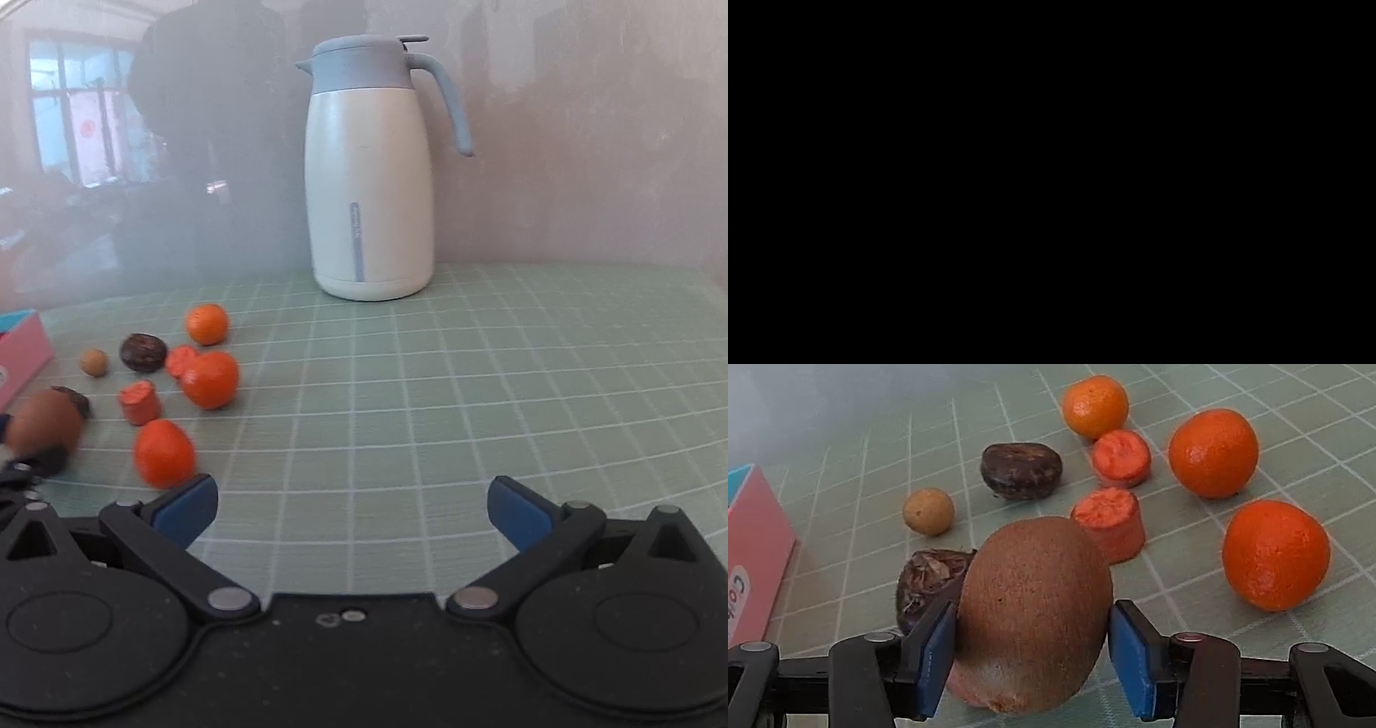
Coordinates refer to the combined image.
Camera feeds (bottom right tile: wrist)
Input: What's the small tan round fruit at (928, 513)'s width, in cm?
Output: 2.9
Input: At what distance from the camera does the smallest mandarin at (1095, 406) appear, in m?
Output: 0.328
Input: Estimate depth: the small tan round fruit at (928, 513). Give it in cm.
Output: 29.6
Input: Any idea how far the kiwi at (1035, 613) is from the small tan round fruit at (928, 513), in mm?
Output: 174
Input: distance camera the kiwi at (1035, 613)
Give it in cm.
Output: 13.3
